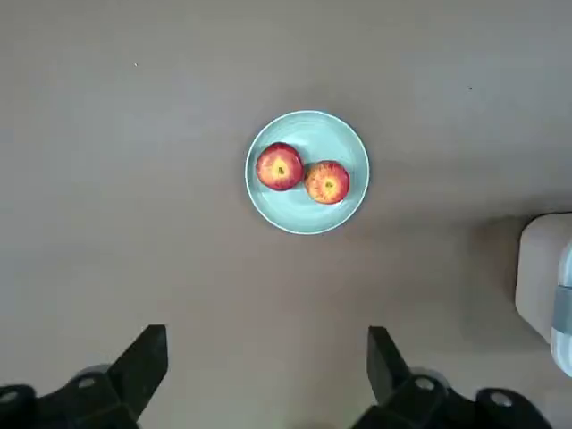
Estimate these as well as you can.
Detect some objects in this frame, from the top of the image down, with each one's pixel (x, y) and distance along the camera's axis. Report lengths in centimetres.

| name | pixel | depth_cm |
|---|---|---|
| light blue plate | [317, 135] | 56.5 |
| red apple | [280, 167] | 51.0 |
| red apple | [327, 182] | 52.2 |
| white plastic container | [543, 290] | 50.5 |

